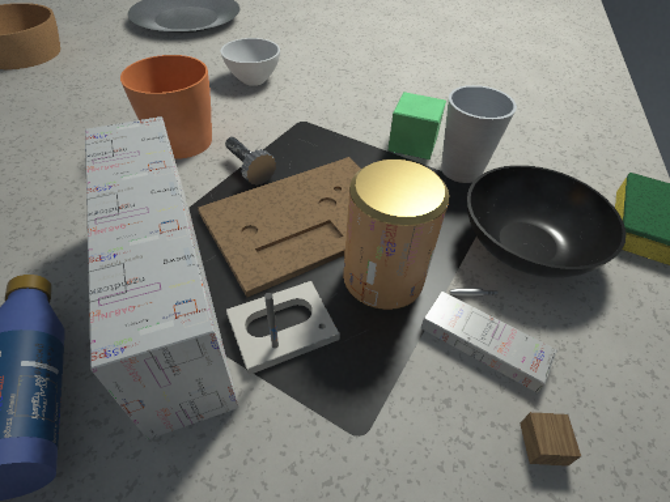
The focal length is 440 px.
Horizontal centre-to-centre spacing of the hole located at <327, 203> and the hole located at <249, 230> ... 8.8 cm
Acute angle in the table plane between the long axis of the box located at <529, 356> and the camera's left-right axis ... 34 deg
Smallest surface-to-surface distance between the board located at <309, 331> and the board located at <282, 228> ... 1.2 cm
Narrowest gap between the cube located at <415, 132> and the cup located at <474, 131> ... 0.9 cm
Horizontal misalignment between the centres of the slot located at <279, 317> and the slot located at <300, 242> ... 8.8 cm
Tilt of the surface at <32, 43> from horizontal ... 79 deg
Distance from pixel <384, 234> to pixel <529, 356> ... 15.0 cm
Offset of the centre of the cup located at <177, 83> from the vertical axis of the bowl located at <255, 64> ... 17.8 cm
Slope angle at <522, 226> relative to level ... 1 deg
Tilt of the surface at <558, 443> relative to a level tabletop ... 0 deg
